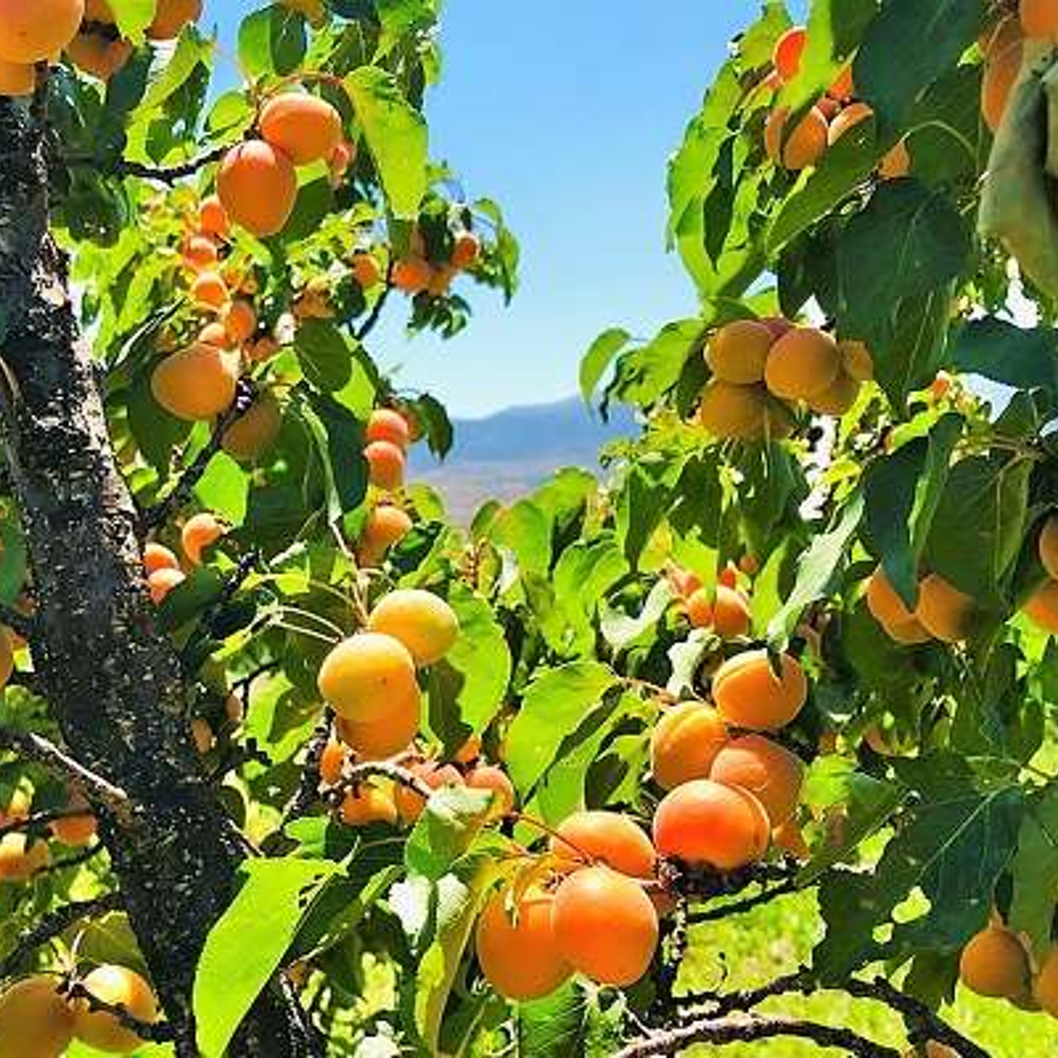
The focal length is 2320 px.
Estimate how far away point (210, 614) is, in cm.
99.0
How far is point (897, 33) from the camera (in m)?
0.71
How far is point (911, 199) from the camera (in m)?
0.80
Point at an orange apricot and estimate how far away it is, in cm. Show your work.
Position in the image: (710, 826)
Edge pixels: (654, 818), (768, 834)
Size in the image = √((768 - 654)² + (834 - 818)²) = 115 px
Actual size ≈ 4.2 cm
Distance from the camera = focal length × actual size / size in the image = 2320 × 4.2 / 115 = 84.7 cm
